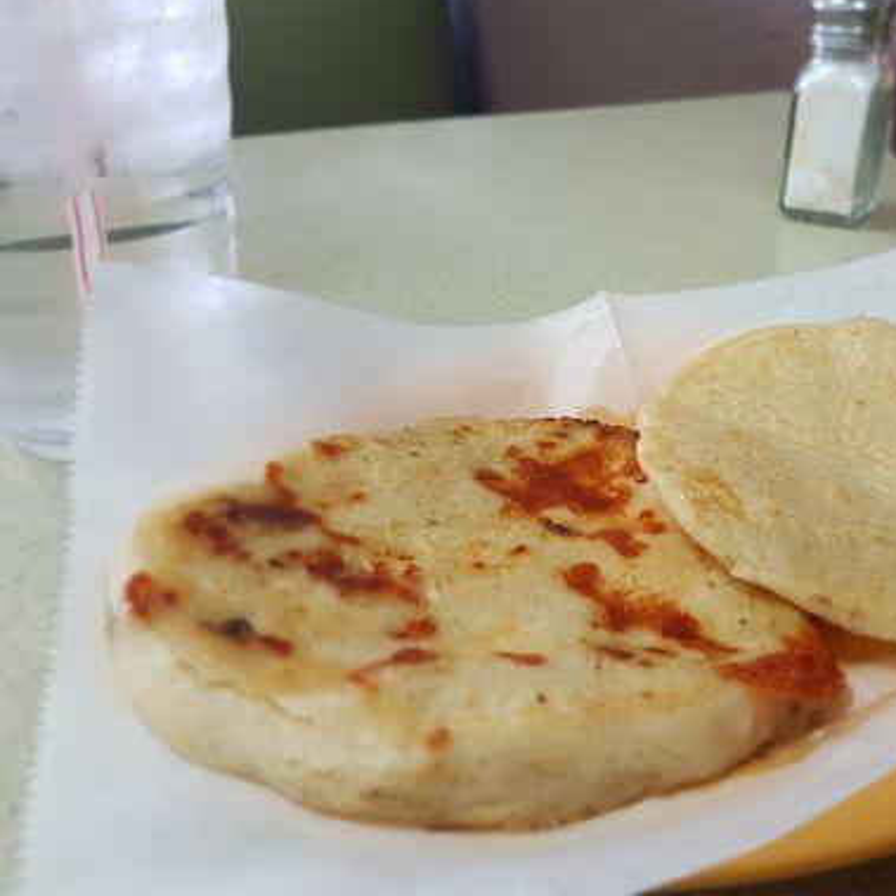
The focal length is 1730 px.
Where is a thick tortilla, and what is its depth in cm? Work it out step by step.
Location: (452, 632)
Opposite edges: (119, 611), (828, 653)
Apparent span = sqrt((828 - 119)^2 + (653 - 611)^2) = 710 px
Physical span ≈ 13.9 cm
Depth = focal length * physical span / apparent span = 1730 * 13.9 / 710 = 33.9 cm
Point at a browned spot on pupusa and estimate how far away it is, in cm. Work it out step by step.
Location: (639, 611)
Opposite edges: (563, 575), (731, 651)
Apparent span = sqrt((731 - 563)^2 + (651 - 575)^2) = 184 px
Physical span ≈ 3.8 cm
Depth = focal length * physical span / apparent span = 1730 * 3.8 / 184 = 35.7 cm
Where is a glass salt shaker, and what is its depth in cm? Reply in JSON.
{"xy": [840, 112], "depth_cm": 62.1}
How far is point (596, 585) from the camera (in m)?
0.359
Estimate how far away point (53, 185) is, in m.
0.388
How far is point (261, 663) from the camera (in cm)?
32.4
